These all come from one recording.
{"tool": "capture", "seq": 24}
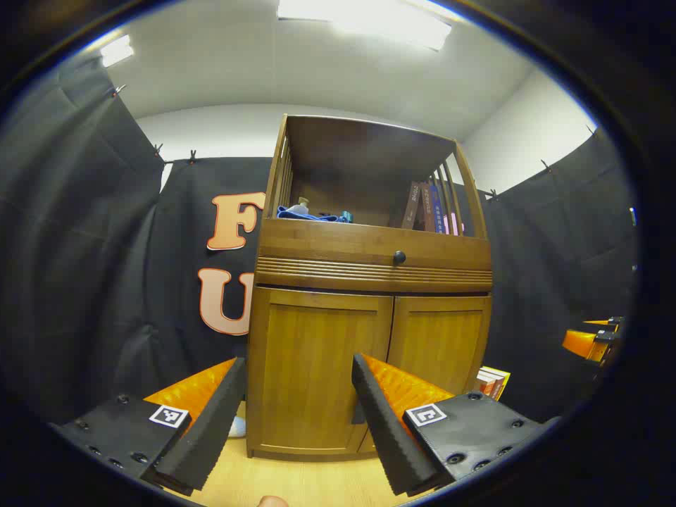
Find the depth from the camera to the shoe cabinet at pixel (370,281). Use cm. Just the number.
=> 42.9
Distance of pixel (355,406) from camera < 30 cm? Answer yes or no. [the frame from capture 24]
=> No
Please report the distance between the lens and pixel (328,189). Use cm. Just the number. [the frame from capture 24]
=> 88.8
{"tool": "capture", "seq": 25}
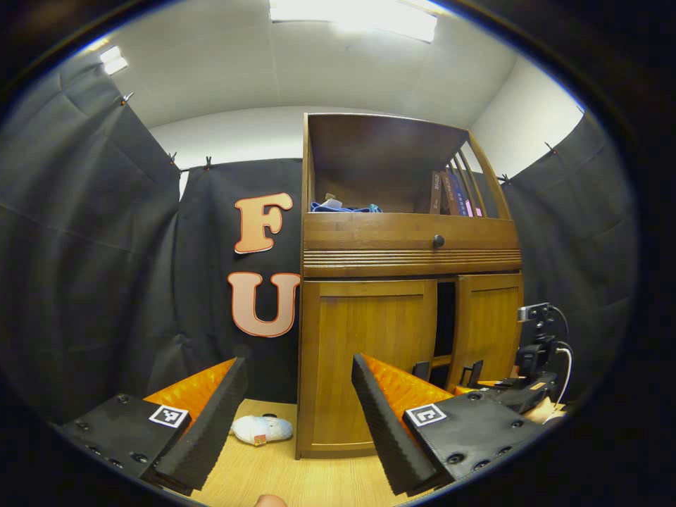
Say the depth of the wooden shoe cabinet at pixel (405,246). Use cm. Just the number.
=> 44.2
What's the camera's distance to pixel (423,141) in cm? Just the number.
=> 71.1
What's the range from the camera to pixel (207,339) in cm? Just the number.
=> 80.9
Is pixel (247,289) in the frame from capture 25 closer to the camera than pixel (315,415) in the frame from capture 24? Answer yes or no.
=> No
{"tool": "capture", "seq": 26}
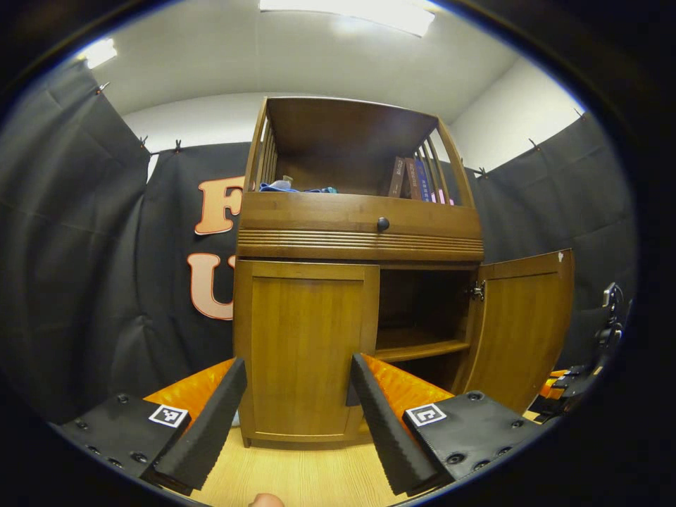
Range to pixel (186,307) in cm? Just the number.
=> 78.4
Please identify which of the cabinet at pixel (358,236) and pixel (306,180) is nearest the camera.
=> cabinet at pixel (358,236)
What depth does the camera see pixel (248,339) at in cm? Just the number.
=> 37.4
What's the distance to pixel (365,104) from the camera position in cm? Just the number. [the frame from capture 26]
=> 59.1
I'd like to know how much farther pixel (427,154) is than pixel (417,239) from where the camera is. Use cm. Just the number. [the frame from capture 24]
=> 26.2
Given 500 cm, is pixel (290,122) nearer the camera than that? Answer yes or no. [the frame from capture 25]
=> Yes
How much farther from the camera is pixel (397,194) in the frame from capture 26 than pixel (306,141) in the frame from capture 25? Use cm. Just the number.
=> 14.4
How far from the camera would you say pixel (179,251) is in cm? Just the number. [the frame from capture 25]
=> 84.3
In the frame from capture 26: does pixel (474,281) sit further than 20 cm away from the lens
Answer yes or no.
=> Yes
